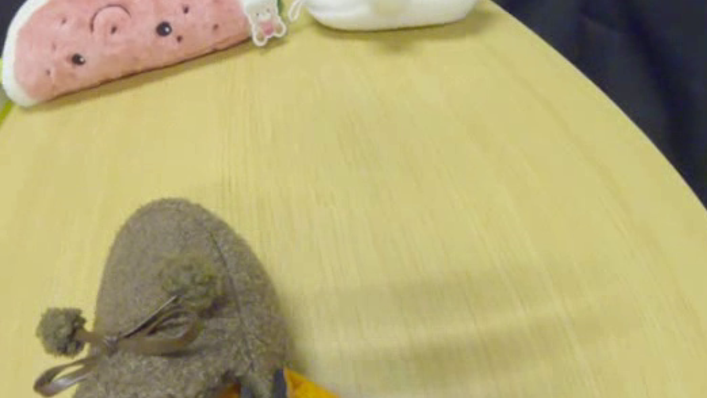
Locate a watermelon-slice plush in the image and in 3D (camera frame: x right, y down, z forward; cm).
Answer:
[129, 20], at (-20.4, -19.3, 33.7)

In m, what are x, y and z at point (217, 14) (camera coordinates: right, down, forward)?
(-0.124, -0.203, 0.368)

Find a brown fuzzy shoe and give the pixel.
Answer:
(176,305)

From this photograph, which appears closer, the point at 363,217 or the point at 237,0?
the point at 363,217

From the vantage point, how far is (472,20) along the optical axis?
17.13 inches

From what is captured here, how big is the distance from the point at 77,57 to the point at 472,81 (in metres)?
0.372

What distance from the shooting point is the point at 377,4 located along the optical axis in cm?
37.3

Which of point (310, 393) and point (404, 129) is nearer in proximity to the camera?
point (310, 393)

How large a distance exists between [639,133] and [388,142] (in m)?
0.214

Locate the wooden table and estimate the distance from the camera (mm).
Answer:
(486, 230), 248 mm

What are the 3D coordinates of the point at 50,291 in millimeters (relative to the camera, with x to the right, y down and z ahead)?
(-192, 73, 227)

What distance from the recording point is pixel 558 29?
79.0cm

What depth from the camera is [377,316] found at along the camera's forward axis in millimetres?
216

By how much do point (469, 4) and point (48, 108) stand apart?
0.464 metres

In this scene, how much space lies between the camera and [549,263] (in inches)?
8.97

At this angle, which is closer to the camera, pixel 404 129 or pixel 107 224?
pixel 107 224

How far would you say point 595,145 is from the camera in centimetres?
28.9

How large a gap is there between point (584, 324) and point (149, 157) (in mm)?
325

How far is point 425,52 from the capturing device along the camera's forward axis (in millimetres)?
390

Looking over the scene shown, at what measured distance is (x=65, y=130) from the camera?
350 millimetres
